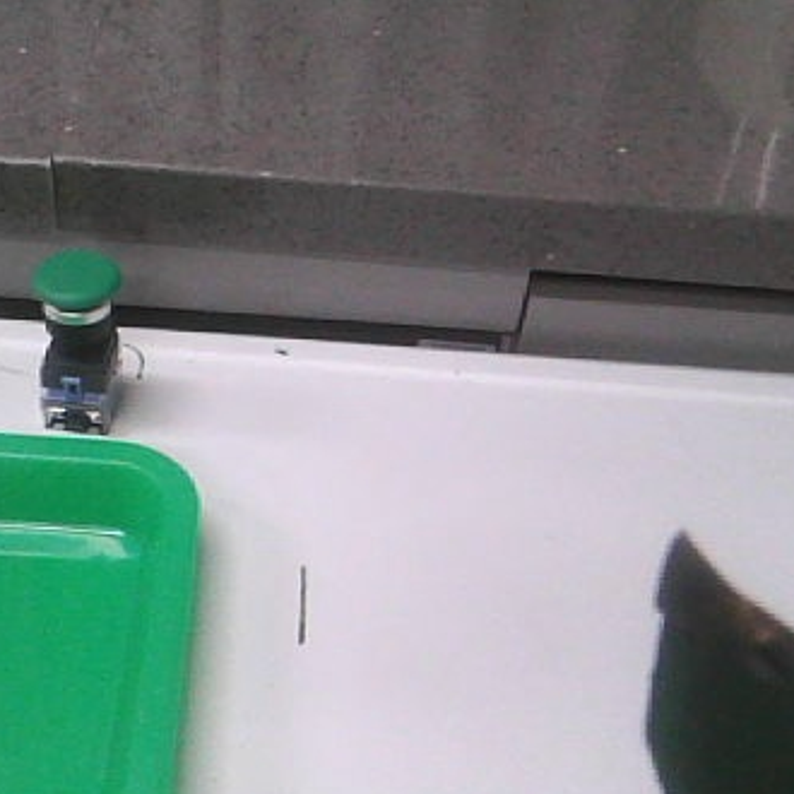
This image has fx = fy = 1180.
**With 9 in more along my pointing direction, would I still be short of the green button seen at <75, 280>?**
Yes

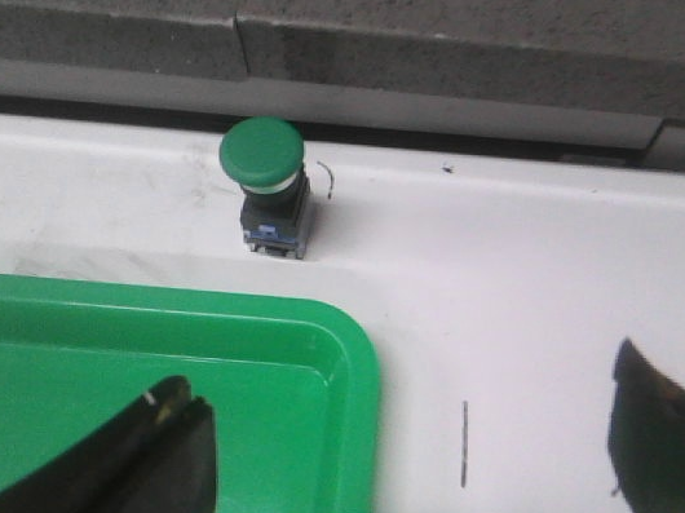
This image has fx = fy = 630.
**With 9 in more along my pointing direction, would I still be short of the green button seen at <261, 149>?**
No

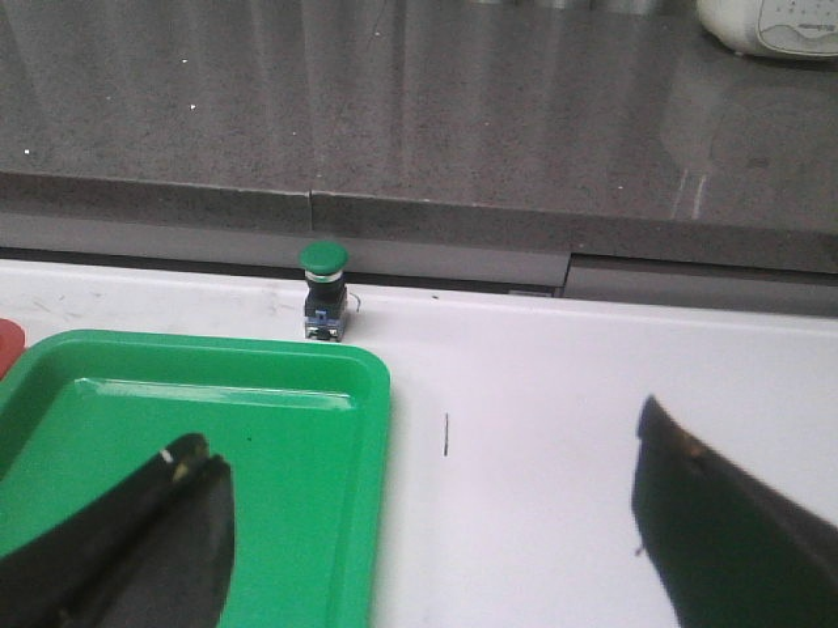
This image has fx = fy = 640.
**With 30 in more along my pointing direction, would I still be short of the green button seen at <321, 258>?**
No

